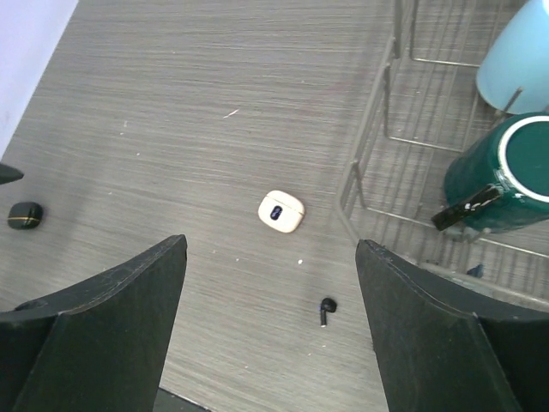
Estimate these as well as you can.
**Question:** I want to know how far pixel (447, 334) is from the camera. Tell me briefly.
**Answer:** Looks like 2.8 inches.

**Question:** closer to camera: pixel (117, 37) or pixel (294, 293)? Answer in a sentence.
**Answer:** Pixel (294, 293) is closest.

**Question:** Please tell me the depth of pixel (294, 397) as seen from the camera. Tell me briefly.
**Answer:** Somewhere near 14.2 inches.

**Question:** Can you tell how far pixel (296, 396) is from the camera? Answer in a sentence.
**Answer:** I'd say 14.2 inches.

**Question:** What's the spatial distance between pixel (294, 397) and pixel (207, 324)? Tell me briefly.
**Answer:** Looks like 5.2 inches.

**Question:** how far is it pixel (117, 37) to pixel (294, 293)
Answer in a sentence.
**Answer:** It comes to 21.9 inches.

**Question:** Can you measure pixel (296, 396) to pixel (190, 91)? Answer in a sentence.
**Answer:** It's about 17.6 inches.

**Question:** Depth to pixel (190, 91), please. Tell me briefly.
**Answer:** Close to 20.7 inches.

